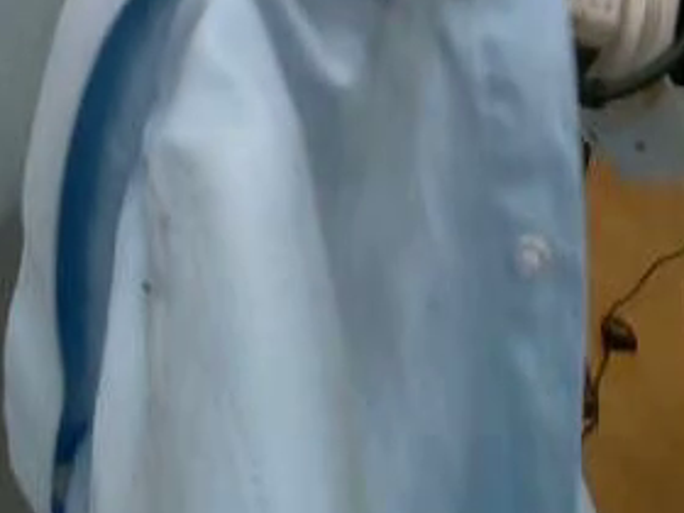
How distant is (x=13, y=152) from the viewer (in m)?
0.821

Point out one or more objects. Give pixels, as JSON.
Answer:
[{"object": "shirt", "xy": [323, 313]}]

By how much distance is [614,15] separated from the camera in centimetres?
25.9

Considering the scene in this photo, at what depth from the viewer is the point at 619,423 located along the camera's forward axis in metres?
1.197

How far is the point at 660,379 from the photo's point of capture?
4.085 ft
